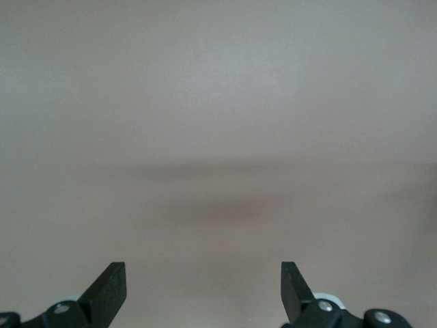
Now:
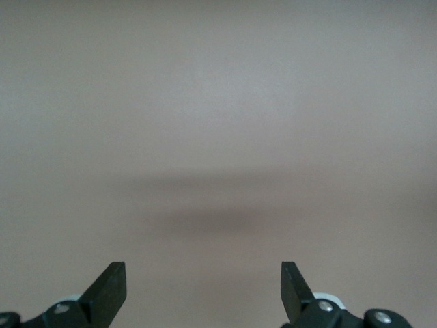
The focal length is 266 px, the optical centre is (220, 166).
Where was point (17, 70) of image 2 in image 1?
[20, 42]
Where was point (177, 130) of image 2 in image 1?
[180, 104]
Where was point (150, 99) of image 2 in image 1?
[153, 72]
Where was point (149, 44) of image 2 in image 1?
[152, 16]
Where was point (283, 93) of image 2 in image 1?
[286, 67]
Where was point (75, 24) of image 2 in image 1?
out of view
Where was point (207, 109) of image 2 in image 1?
[210, 83]
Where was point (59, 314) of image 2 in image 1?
on the gripper
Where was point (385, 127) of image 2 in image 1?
[388, 101]
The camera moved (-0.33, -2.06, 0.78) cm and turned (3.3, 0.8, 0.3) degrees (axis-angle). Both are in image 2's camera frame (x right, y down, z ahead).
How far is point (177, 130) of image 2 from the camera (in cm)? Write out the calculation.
Match in image 1: (180, 104)
Lens distortion: small
Without the rotation = (180, 104) rotated by (-3.3, -0.8, -0.3) degrees = (176, 120)
Disparity in y = 120 - 130 = -10 px
Pixels from centre = 120 - 166 = -46 px
Depth = (focal length · move down - pixels from centre · move ahead) / disparity = (266 · (-2.06) - (-46) · 0.78) / (-10) = (-547.96 - (-35.88)) / (-10) = -512.08 / (-10) = 51.2 cm
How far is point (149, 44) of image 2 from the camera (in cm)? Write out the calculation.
Match in image 1: (152, 16)
Lens distortion: small
Without the rotation = (152, 16) rotated by (-3.3, -0.8, -0.3) degrees = (149, 35)
Disparity in y = 35 - 44 = -9 px, too small to triangulate
Depth ≈ 48.7 cm
